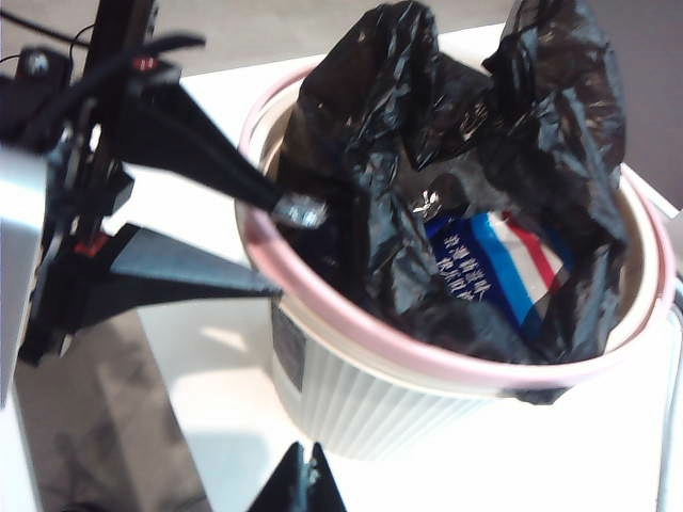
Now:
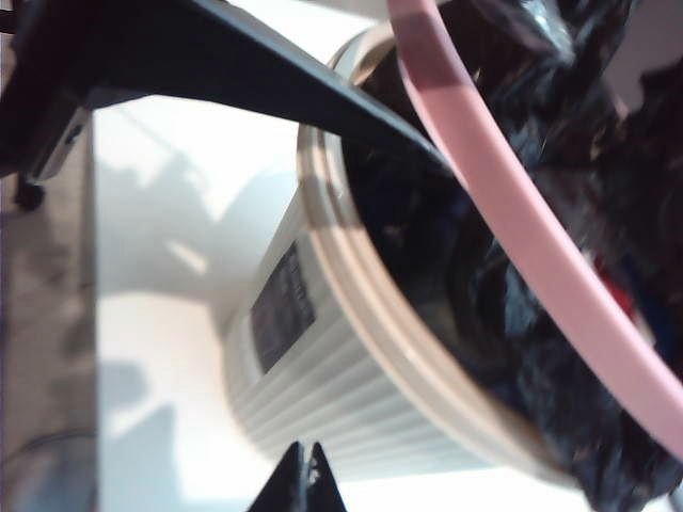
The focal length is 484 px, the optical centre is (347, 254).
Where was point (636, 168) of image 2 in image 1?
[494, 139]
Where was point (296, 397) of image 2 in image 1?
[327, 402]
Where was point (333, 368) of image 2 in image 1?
[334, 372]
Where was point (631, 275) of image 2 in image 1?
[528, 218]
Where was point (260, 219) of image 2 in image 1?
hidden
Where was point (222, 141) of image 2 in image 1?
[215, 213]
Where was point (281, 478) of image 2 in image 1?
on the gripper
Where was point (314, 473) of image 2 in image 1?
on the gripper
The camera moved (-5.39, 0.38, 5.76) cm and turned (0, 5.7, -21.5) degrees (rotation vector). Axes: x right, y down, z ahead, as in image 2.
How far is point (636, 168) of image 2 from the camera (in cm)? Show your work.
Match in image 1: (494, 139)
Lens distortion: small
Without the rotation = (494, 139) rotated by (0, -5.7, 21.5) degrees = (474, 194)
Parallax in x = 474 − 636 = -162 px
Pixels from centre = 474 − 347 = 127 px
Depth = (focal length × move right − pixels from centre × move ahead) ÷ parallax = (484 × (-5.39) − 127 × 5.76) ÷ (-162) = (-2608.76 − 731.52) ÷ (-162) = -3340.28 ÷ (-162) = 20.6 cm
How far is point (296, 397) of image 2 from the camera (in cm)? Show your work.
Match in image 1: (327, 402)
Lens distortion: small
Without the rotation = (327, 402) rotated by (0, -5.7, 21.5) degrees = (226, 377)
Parallax in x = 226 − 296 = -70 px
Pixels from centre = 226 − 347 = -121 px
Depth = (focal length × move right − pixels from centre × move ahead) ÷ parallax = (484 × (-5.39) − (-121) × 5.76) ÷ (-70) = (-2608.76 − (-696.96)) ÷ (-70) = -1911.8 ÷ (-70) = 27.3 cm
